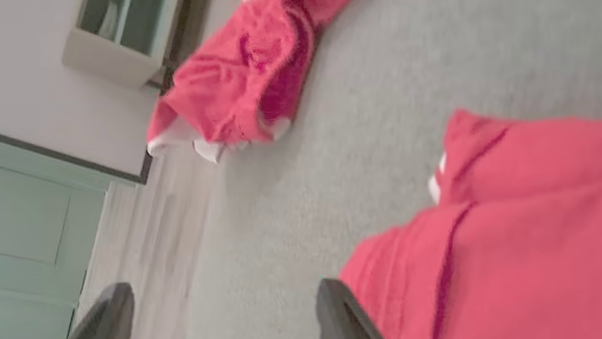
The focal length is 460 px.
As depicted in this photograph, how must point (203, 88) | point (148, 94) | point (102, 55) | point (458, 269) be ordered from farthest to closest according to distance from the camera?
1. point (148, 94)
2. point (102, 55)
3. point (203, 88)
4. point (458, 269)

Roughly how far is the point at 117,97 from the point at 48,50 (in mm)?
356

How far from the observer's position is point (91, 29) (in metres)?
1.90

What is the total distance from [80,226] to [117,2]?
1.42 meters

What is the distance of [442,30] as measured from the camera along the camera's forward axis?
22.8 centimetres

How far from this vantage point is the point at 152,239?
1.85 metres

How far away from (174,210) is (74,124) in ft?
2.56

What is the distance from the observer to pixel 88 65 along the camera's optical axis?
6.724 ft

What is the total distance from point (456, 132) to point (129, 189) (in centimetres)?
248.9

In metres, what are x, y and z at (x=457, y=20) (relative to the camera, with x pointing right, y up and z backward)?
(0.064, 0.061, -0.222)

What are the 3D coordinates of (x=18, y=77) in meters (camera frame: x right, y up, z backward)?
(-1.264, 0.427, -1.973)

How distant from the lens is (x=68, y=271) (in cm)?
269.4

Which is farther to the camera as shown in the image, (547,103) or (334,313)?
(547,103)

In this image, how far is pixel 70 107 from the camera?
2.08 m

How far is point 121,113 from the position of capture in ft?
7.17

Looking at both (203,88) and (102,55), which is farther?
(102,55)

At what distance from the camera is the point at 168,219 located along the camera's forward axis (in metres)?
1.75

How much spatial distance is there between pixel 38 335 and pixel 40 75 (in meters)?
1.71

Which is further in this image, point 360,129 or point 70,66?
point 70,66

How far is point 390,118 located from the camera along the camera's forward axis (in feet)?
0.79

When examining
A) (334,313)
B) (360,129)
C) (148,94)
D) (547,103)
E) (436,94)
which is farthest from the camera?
(148,94)

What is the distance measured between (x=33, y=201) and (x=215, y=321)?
8.878ft

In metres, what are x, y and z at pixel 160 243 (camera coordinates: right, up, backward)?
(-0.559, -0.286, -1.754)
